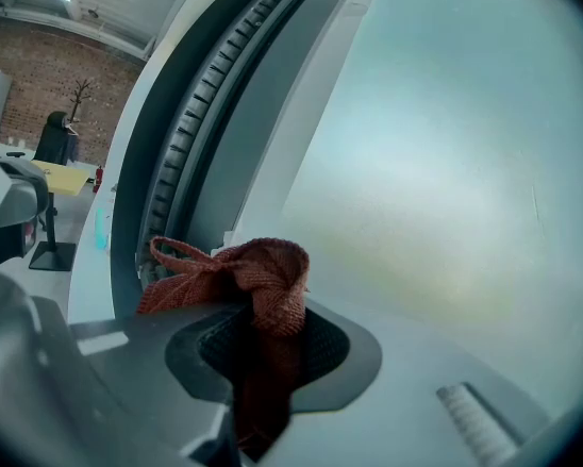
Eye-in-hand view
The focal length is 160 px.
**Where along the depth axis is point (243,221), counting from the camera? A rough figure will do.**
16 cm

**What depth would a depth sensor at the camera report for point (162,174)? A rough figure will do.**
10 cm

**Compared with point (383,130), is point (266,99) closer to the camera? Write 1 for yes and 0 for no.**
0

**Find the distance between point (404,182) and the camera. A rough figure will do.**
9 cm

